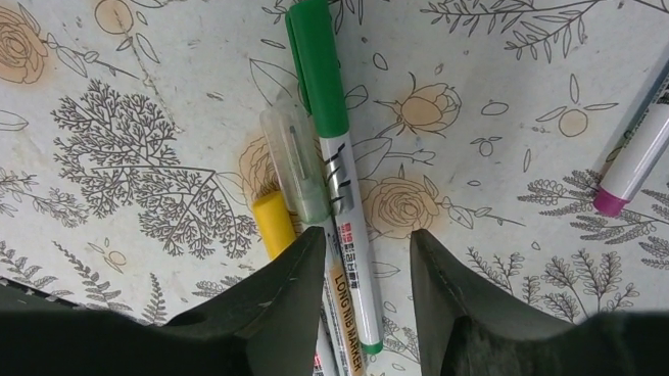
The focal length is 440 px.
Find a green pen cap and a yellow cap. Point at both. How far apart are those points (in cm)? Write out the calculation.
Green pen cap: pixel (306, 17), depth ≈ 12.6 cm
Yellow cap: pixel (271, 209), depth ≈ 15.8 cm
Difference across the image ≈ 5.9 cm
Depth difference = 15.8 - 12.6 = 3.2 cm
Straight-line distance = √(difference across the image² + depth difference²) = √(5.9² + 3.2²) = 6.7 cm
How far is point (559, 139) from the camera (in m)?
0.144
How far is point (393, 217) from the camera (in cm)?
16.5
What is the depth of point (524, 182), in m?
0.153
